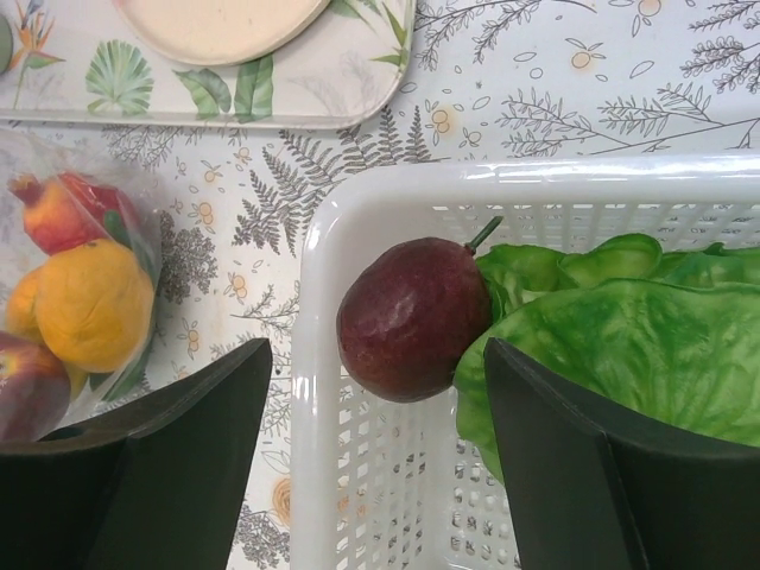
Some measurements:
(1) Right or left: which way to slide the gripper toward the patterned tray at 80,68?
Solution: Left.
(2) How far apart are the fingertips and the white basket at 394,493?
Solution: 13.3 cm.
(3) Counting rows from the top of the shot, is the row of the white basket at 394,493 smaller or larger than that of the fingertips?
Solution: Larger.
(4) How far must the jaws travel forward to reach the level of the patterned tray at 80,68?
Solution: 28.8 cm.
